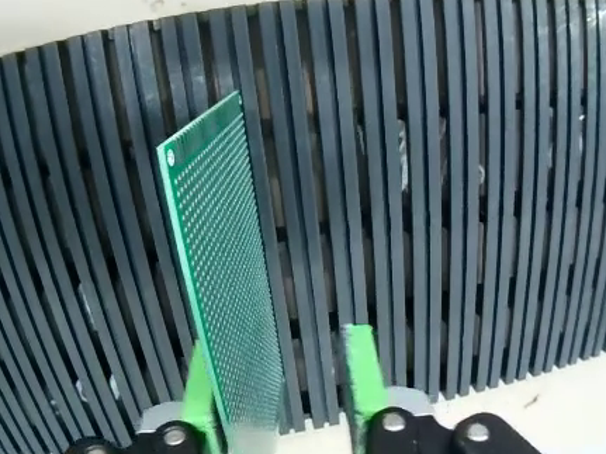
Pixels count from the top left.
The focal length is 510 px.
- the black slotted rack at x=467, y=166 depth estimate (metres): 0.181
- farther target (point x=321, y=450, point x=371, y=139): point x=321, y=450
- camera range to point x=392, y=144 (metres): 0.174
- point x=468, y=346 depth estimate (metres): 0.211
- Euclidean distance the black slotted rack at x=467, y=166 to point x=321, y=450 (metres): 0.150
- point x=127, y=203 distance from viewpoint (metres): 0.169
